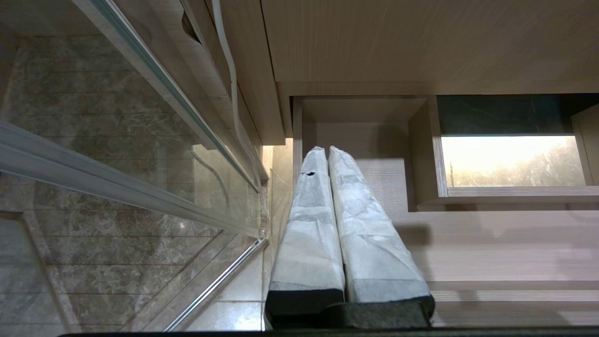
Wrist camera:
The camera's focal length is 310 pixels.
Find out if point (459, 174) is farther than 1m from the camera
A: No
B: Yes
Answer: A: No
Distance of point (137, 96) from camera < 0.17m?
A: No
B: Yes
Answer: A: No
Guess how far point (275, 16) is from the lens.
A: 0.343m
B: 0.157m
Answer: A: 0.343m
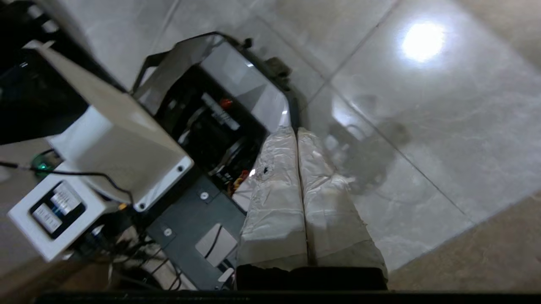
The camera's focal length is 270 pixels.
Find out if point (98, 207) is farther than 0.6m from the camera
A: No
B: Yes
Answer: A: No
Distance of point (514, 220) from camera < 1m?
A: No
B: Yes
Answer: B: Yes
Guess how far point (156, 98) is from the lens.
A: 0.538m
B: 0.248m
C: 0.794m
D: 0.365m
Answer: C: 0.794m
